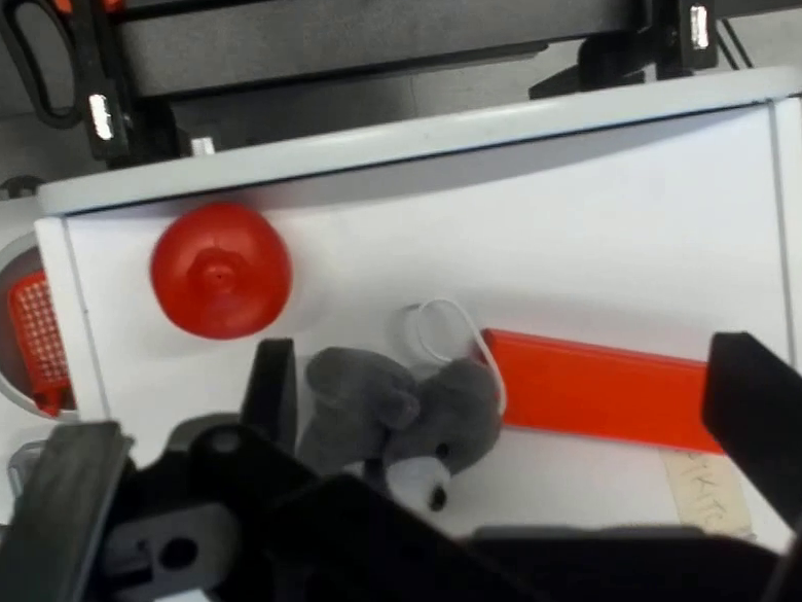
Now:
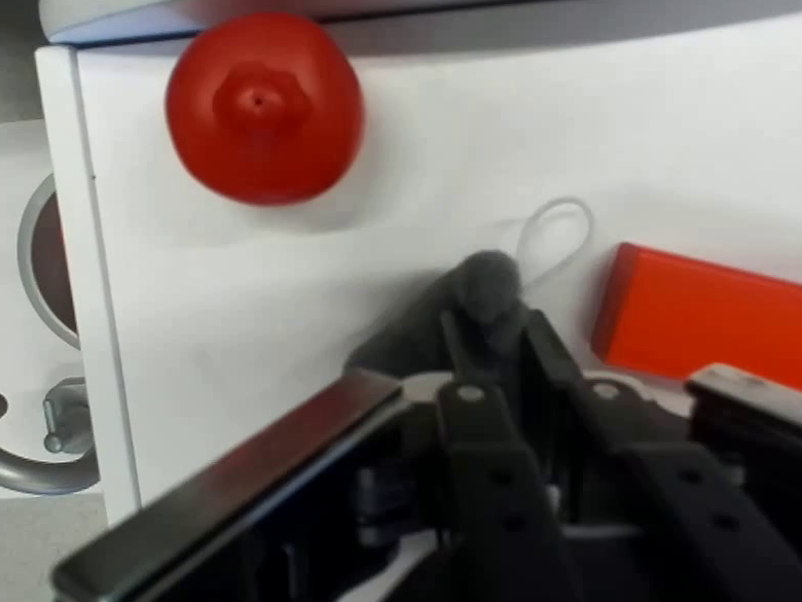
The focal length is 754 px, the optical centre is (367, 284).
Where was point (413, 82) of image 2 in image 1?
[324, 224]
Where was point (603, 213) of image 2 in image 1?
[468, 307]
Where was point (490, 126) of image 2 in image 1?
[383, 251]
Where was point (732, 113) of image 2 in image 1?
[552, 230]
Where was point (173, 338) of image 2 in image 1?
[157, 426]
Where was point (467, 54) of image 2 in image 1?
[361, 201]
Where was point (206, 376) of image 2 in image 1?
hidden
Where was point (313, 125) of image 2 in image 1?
[256, 282]
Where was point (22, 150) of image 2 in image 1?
out of view
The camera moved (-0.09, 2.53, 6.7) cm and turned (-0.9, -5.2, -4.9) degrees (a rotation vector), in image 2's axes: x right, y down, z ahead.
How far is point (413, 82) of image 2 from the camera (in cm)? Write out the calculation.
Match in image 1: (324, 224)
Lens distortion: small
With the camera's turn undone = (324, 224) rotated by (0.9, 5.2, 4.9) degrees = (398, 212)
Shift in y = 212 - 82 = 130 px
Pixels from centre = 212 - 284 = -72 px
Depth = (focal length × move down - pixels from centre × move ahead) / shift = (754 × 2.53 - (-72) × 6.7) / 130 = (1907.62 - (-482.4)) / 130 = 2390.02 / 130 = 18.4 cm
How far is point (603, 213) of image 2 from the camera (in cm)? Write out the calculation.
Match in image 1: (468, 307)
Lens distortion: small
With the camera's turn undone = (468, 307) rotated by (0.9, 5.2, 4.9) degrees = (537, 307)
Shift in y = 307 - 213 = 94 px
Pixels from centre = 307 - 284 = 23 px
Depth = (focal length × move down - pixels from centre × move ahead) / shift = (754 × 2.53 - 23 × 6.7) / 94 = (1907.62 - 154.1) / 94 = 1753.52 / 94 = 18.7 cm
